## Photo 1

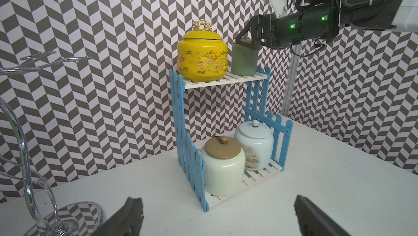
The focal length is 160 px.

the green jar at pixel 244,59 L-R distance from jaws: Right by 10.0 cm
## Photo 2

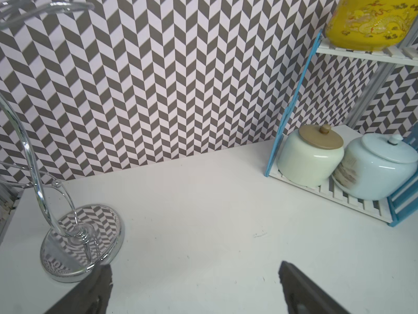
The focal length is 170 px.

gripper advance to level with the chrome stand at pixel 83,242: 18.2 cm
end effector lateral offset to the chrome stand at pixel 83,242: Left by 20.1 cm
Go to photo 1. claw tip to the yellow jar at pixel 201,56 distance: 31.6 cm
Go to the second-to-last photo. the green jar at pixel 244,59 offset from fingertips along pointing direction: 41.7 cm
